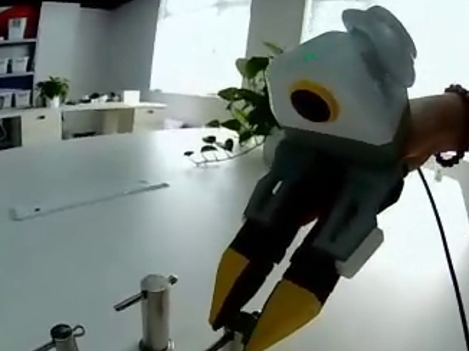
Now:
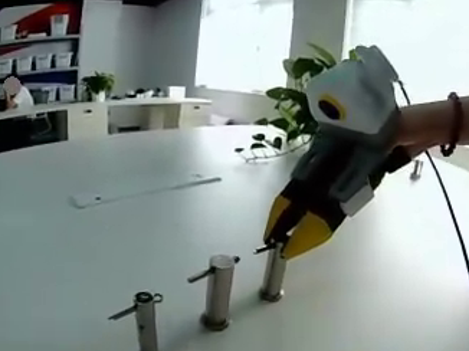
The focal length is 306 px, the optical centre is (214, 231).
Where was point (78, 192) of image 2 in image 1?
[19, 203]
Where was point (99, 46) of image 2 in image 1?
[56, 50]
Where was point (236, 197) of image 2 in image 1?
[185, 204]
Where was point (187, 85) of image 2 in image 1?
[142, 89]
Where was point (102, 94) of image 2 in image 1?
[57, 99]
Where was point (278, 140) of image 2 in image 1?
[229, 142]
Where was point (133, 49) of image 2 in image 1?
[89, 53]
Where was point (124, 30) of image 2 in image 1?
[81, 34]
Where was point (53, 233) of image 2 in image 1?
out of view
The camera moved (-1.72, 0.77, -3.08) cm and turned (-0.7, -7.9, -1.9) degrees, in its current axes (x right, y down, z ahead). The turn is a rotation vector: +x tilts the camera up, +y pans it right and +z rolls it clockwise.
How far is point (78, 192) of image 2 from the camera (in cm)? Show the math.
In image 1: (19, 203)
Lens distortion: too large to triangulate
Depth ~ 51.2 cm
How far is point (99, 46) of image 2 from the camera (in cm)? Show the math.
In image 1: (56, 50)
Lens distortion: too large to triangulate
Depth ~ 452.4 cm
